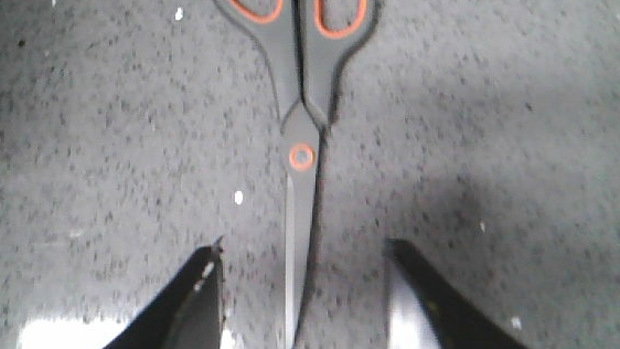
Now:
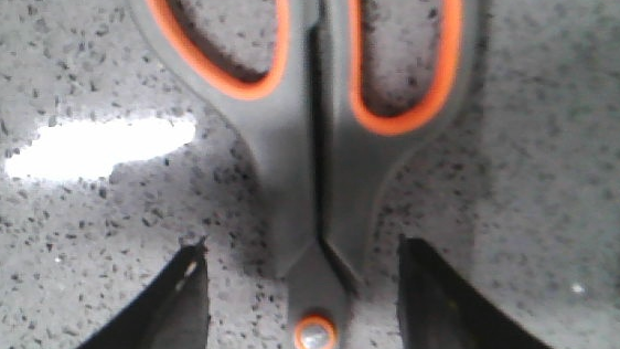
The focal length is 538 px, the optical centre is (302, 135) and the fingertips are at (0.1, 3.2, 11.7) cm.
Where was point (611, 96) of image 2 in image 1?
[453, 27]
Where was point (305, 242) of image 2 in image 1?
[294, 100]
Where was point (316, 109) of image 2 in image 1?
[297, 34]
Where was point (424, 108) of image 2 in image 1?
[353, 26]
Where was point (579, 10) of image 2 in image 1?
out of view
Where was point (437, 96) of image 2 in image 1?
[359, 20]
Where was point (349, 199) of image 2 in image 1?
[317, 73]
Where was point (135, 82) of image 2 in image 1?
[205, 28]
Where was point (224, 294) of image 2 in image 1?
[249, 147]
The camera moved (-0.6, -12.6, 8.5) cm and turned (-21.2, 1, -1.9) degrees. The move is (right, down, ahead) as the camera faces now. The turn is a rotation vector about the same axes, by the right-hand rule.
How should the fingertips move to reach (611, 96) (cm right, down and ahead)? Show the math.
Same point in image 1: (453, 27)
Lens distortion: small
Without the rotation = (453, 27) rotated by (21.2, -1, 1.9) degrees = (474, -201)
Shift in y = -201 - 96 = -297 px
Pixels from centre = -201 - 135 = -336 px
Depth = (focal length × move down - pixels from centre × move ahead) / shift = (538 × (-12.6) - (-336) × 8.5) / (-297) = (-6778.8 - (-2856)) / (-297) = -3922.8 / (-297) = 13.2 cm
Right of the camera = (x - centre x) × depth / focal length = (611 - 302) × 13.2 / 538 = 7.6 cm
Down from the camera = (y - centre y) × depth / focal length = (96 - 135) × 13.2 / 538 = -1.0 cm
Offset = (right, down, depth) - fingertips = (7.6, -1.0, 13.2) - (0.1, 3.2, 11.7) = (7.5, -4.2, 1.5) cm
Between the fingers? no
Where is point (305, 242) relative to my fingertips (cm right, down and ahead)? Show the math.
Same point in image 1: (294, 100)
Lens distortion: small
Without the rotation = (294, 100) rotated by (21.2, -1, 1.9) degrees = (288, -115)
Shift in y = -115 - 242 = -357 px
Pixels from centre = -115 - 135 = -250 px
Depth = (focal length × move down - pixels from centre × move ahead) / shift = (538 × (-12.6) - (-250) × 8.5) / (-357) = (-6778.8 - (-2125)) / (-357) = -4653.8 / (-357) = 13.0 cm
Right of the camera = (x - centre x) × depth / focal length = (305 - 302) × 13.0 / 538 = 0.1 cm
Down from the camera = (y - centre y) × depth / focal length = (242 - 135) × 13.0 / 538 = 2.6 cm
Offset = (right, down, depth) - fingertips = (0.1, 2.6, 13.0) - (0.1, 3.2, 11.7) = (0.0, -0.6, 1.3) cm
Between the fingers? maybe
